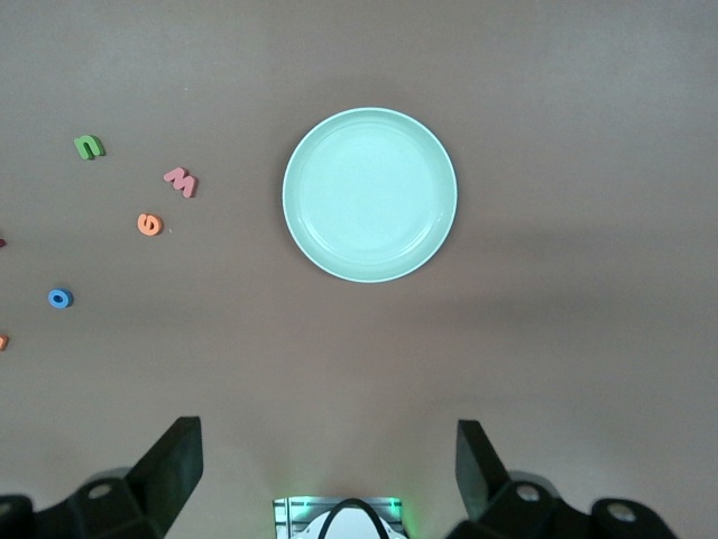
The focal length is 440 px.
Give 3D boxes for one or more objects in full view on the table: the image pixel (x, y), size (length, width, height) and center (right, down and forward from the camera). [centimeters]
- light turquoise plate: [369, 194]; [19.3, 19.2, 2.0]; [1.4, -8.3, 50.8] cm

